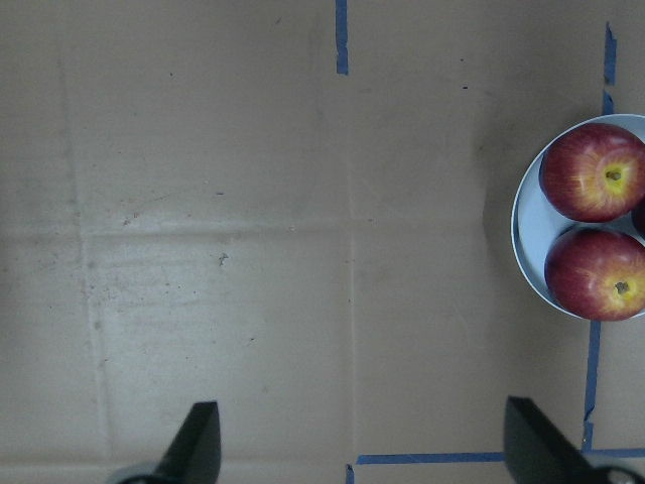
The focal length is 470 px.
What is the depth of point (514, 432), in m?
0.138
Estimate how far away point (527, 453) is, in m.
0.128
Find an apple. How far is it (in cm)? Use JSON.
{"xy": [592, 168], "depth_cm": 34.9}
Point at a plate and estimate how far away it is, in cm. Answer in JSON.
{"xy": [538, 224], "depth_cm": 41.6}
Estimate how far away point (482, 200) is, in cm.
42.2
